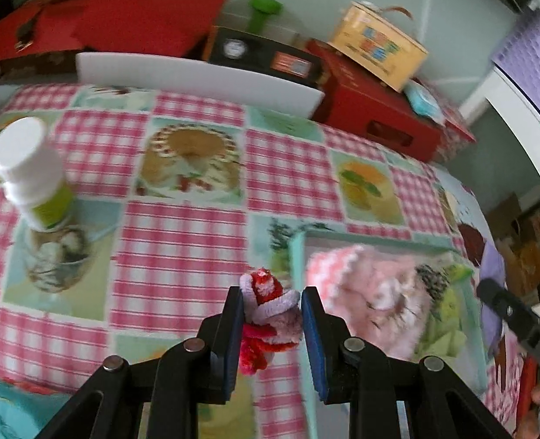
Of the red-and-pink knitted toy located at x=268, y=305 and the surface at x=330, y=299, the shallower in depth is the red-and-pink knitted toy located at x=268, y=305.
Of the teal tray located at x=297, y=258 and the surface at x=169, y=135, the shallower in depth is the teal tray located at x=297, y=258.
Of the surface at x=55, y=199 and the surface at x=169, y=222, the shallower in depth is the surface at x=55, y=199.
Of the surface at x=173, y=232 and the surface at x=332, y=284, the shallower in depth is the surface at x=332, y=284.
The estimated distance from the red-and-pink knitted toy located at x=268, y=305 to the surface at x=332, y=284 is 10 cm.
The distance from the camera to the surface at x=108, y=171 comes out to 24 cm.
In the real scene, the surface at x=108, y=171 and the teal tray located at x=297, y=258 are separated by 21 cm, point to point.
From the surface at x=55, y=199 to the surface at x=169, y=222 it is 11 cm.
